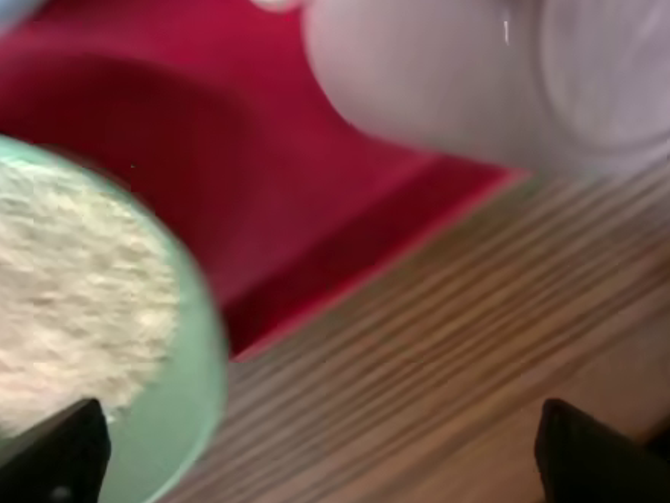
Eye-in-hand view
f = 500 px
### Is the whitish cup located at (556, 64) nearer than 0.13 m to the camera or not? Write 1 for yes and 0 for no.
1

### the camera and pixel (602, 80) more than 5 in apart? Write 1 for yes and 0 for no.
0

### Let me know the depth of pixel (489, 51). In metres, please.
about 0.082 m

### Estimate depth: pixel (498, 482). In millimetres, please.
about 268 mm

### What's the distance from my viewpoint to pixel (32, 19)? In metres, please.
about 0.128 m

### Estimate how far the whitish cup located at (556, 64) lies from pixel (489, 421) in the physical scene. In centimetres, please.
about 20.4 cm

